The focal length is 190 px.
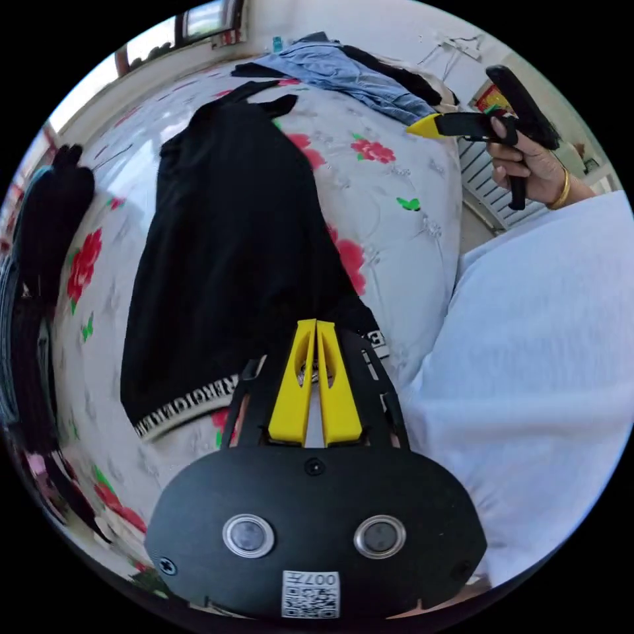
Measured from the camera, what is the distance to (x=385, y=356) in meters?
0.209

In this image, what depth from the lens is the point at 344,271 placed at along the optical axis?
221 mm

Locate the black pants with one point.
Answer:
[224,224]
